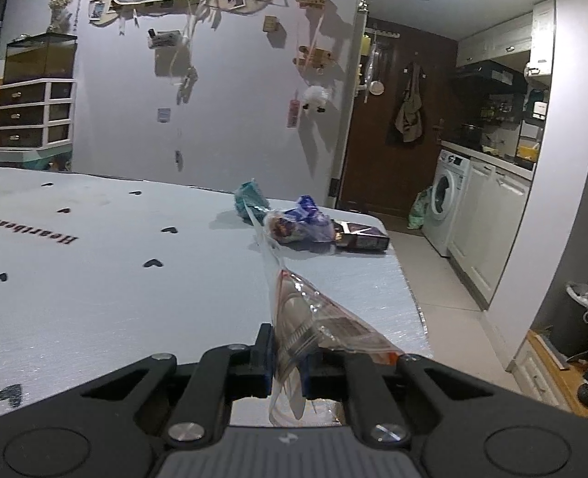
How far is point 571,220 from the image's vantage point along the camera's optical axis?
1.127 meters

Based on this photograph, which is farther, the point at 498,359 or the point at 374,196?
the point at 374,196

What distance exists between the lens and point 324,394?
92mm

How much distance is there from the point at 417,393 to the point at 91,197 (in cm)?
72.7

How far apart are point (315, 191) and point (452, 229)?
1749mm

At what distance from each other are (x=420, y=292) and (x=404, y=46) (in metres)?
2.390

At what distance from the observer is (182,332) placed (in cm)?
31.0

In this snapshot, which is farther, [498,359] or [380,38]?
[380,38]

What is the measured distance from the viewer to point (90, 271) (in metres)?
0.377

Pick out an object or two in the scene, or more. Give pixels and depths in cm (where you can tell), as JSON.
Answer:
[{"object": "teal wrapper", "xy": [249, 198], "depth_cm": 59.4}, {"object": "washing machine", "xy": [444, 207], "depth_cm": 268.1}, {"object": "white table", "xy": [81, 267], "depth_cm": 38.2}, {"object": "clear plastic bag", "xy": [311, 322]}, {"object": "crumpled snack bag", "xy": [297, 228], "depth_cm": 52.5}, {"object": "dark box", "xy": [362, 237], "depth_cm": 55.0}]

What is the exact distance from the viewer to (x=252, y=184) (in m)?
0.600

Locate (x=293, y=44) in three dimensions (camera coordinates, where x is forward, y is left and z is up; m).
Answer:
(1.084, -0.002, 0.696)

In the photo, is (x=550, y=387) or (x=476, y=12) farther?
(x=476, y=12)

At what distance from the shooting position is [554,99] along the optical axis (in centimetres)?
126.3

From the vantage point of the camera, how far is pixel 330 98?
1.149 meters

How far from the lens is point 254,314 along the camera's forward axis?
35.9cm

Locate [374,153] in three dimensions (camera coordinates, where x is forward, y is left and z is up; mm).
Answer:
(3233, -796, 844)

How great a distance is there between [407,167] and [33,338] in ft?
11.190
